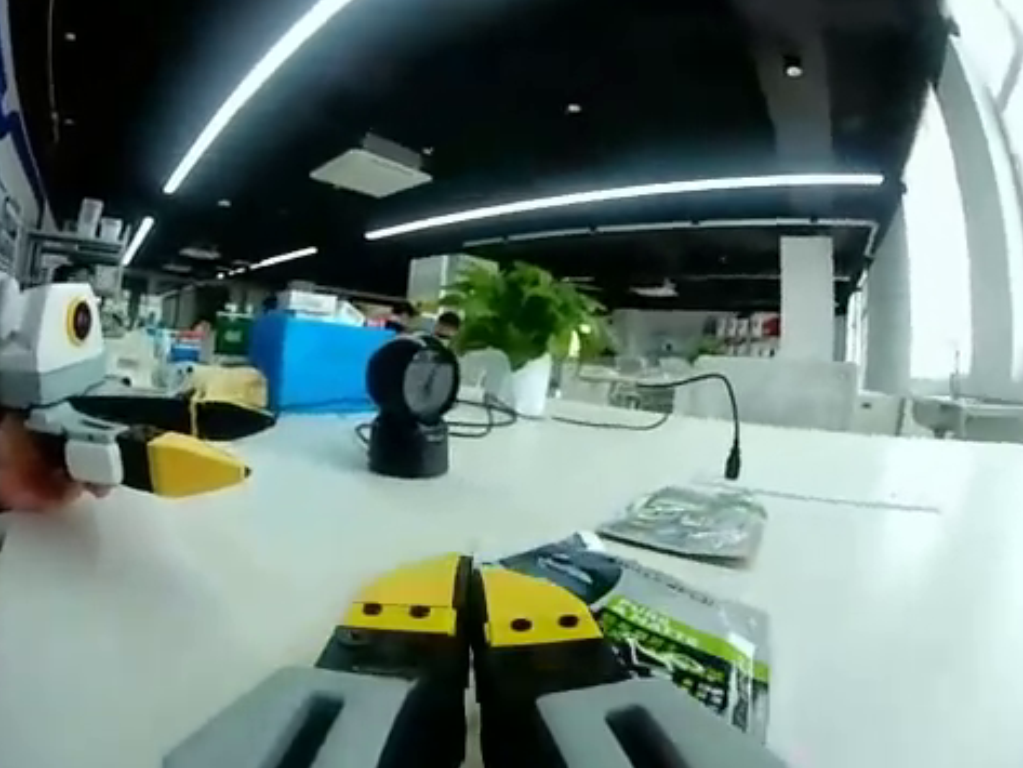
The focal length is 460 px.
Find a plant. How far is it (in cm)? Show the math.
Position in the image: (524, 314)
Opposite edges: (462, 325), (591, 296)
Size in pixels = sqrt((591 - 462)^2 + (325 - 296)^2) = 132 px
Actual size ≈ 27.0 cm
Distance = focal length * actual size / size in pixels = 460 * 27.0 / 132 = 94.1 cm
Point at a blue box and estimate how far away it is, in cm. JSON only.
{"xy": [314, 360], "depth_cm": 68.5}
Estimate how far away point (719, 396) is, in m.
1.070
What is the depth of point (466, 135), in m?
3.585
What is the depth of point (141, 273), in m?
5.238
